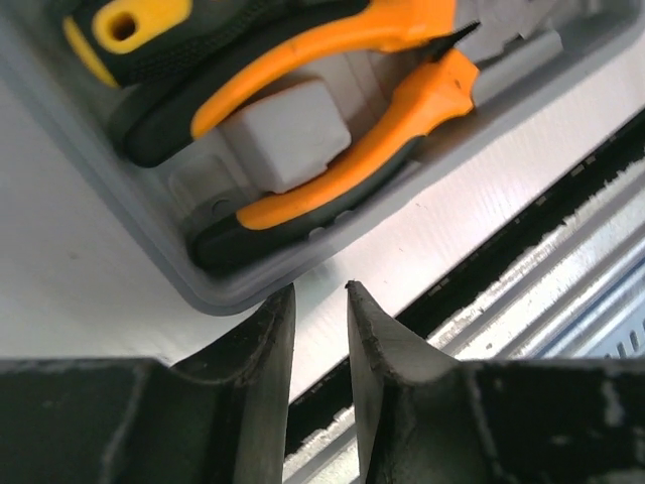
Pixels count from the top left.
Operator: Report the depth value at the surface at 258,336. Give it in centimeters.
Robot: 9.3
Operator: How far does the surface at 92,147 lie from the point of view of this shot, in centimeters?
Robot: 10.5
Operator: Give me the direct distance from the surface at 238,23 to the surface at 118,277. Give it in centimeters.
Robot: 8.6
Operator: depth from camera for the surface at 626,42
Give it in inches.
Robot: 5.9
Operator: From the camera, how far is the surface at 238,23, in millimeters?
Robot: 101
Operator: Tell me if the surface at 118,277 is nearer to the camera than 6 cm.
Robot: No.
